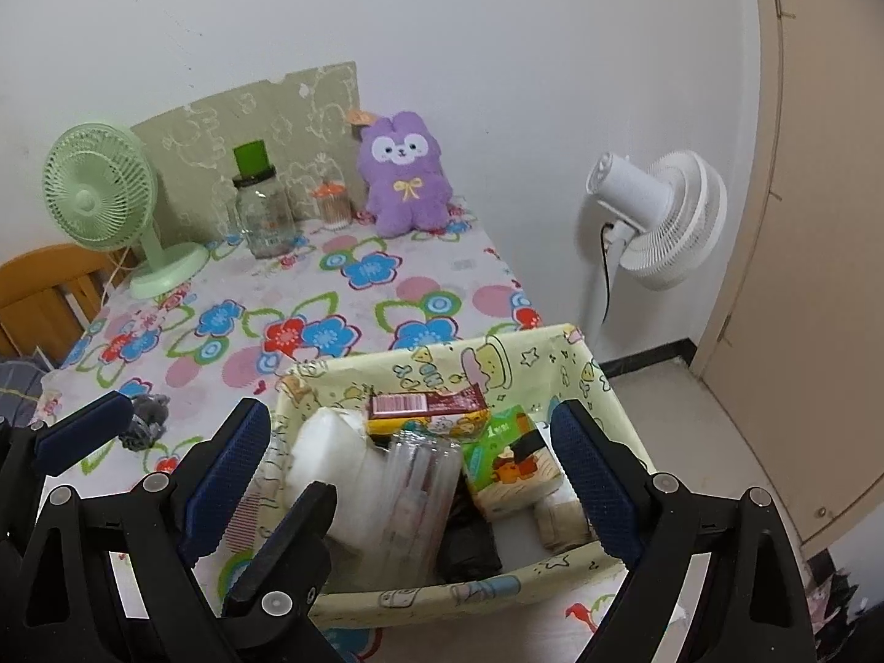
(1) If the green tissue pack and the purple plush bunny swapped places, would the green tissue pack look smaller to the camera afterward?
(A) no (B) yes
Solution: B
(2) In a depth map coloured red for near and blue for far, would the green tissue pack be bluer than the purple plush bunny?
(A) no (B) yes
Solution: A
